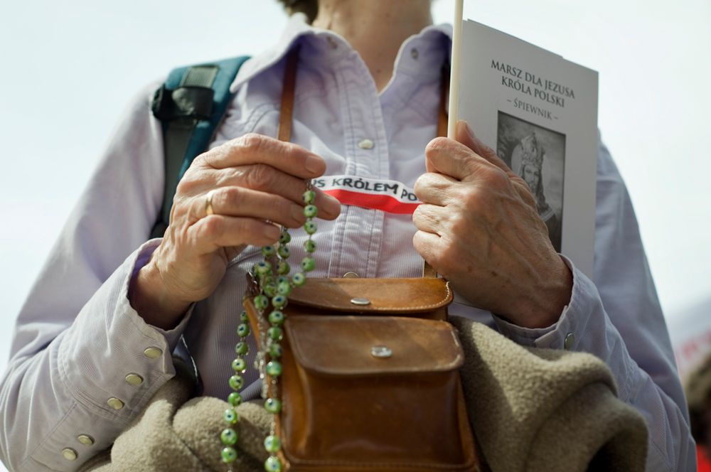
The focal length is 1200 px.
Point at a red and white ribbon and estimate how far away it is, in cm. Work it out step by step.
Position in the image: (370, 192)
Endpoints: (311, 181), (419, 202)
Apparent size = √((419 − 311)² + (202 − 181)²) = 110 px
Real size ≈ 8.7 cm
Distance from the camera = focal length × real size / apparent size = 1200 × 8.7 / 110 = 94.9 cm
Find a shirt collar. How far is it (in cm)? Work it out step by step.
Position in the image: (339, 49)
Endpoints: (241, 68), (450, 49)
Apparent size = √((450 − 241)² + (68 − 49)²) = 210 px
Real size ≈ 18.5 cm
Distance from the camera = focal length × real size / apparent size = 1200 × 18.5 / 210 = 105.7 cm
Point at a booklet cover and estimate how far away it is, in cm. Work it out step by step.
Position in the image: (537, 127)
Endpoints: (478, 23), (591, 276)
Apparent size = √((591 − 478)² + (276 − 23)²) = 277 px
Real size ≈ 21.9 cm
Distance from the camera = focal length × real size / apparent size = 1200 × 21.9 / 277 = 94.9 cm
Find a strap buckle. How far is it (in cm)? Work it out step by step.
Position in the image: (183, 103)
Endpoints: (151, 104), (213, 101)
Apparent size = √((213 − 151)² + (104 − 101)²) = 62 px
Real size ≈ 5.2 cm
Distance from the camera = focal length × real size / apparent size = 1200 × 5.2 / 62 = 100.6 cm
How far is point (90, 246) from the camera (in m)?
0.981
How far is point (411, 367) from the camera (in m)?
0.771
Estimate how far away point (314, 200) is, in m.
0.827
